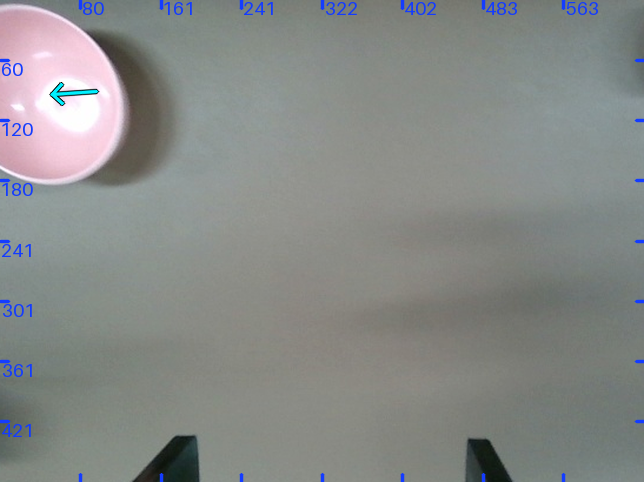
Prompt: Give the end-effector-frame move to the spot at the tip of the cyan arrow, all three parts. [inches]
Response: Relative to the gripper's fingertips, the spot at the tip of the cyan arrow is positioned 10.5 inches left, 7.9 inches up and 10.5 inches forward.

